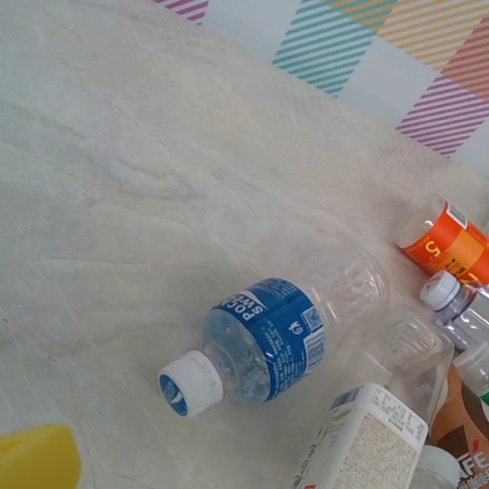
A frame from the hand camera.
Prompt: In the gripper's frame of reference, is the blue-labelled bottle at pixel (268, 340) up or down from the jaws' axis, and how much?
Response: Shift 6.2 cm down.

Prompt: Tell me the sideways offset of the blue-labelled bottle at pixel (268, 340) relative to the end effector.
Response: 1.7 cm left, roughly.

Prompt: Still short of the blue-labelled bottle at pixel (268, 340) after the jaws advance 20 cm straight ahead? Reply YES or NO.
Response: NO.

